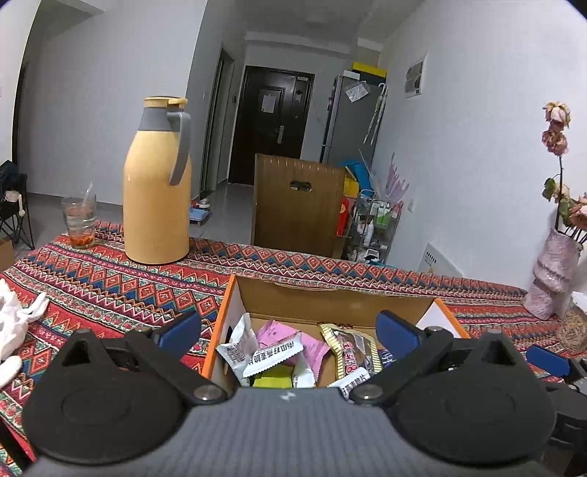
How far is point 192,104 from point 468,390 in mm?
2983

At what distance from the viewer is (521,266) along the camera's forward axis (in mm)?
750

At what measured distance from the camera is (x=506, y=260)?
839 millimetres

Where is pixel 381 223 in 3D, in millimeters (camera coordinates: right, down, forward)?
(664, -156, 1909)

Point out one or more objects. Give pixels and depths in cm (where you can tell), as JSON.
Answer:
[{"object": "patterned tablecloth", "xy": [110, 290], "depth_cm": 37.6}, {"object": "glass", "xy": [79, 220]}, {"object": "snack packets", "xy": [279, 352], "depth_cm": 24.3}, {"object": "cardboard box", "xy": [330, 297], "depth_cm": 38.9}, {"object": "yellow thermos jug", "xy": [158, 184], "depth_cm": 42.4}]

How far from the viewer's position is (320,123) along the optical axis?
14.203ft

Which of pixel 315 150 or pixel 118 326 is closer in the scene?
pixel 118 326

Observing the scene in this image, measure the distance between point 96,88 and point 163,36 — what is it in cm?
93.4

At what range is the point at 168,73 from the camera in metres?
2.09

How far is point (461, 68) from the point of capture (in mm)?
1146

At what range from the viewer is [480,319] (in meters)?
0.47

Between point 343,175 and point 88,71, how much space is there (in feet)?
10.07

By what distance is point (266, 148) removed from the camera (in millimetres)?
4533

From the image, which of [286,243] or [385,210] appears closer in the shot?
[286,243]

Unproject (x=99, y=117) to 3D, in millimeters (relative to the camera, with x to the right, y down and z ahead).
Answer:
(-2047, -1381, 2196)

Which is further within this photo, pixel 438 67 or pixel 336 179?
pixel 438 67

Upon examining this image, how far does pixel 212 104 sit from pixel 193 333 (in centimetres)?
370.2

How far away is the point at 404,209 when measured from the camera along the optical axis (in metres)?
1.93
